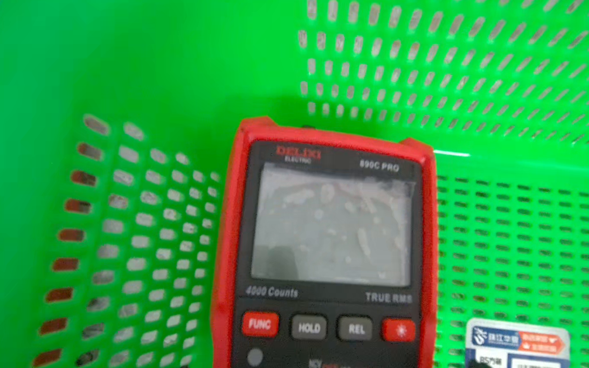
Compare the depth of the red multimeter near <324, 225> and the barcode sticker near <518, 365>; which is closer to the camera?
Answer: red multimeter
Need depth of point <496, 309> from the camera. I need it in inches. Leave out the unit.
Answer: 5.2
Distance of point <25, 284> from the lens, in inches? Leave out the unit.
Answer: 2.8
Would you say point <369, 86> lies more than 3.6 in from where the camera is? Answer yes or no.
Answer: yes
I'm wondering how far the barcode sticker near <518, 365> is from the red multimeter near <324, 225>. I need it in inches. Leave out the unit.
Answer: 5.0
